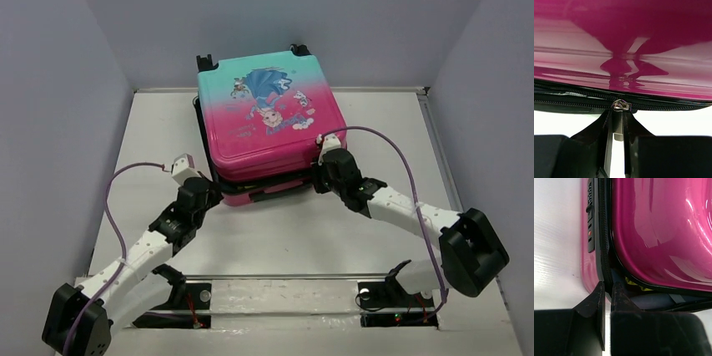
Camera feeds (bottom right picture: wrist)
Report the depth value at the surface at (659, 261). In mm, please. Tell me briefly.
Around 153 mm.
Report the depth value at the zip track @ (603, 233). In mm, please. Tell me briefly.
Around 147 mm.
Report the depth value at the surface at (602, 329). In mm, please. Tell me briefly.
Around 96 mm.
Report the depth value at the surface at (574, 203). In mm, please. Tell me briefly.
Around 237 mm.
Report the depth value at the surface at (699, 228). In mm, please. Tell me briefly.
Around 130 mm.
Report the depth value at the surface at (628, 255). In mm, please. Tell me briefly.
Around 160 mm.
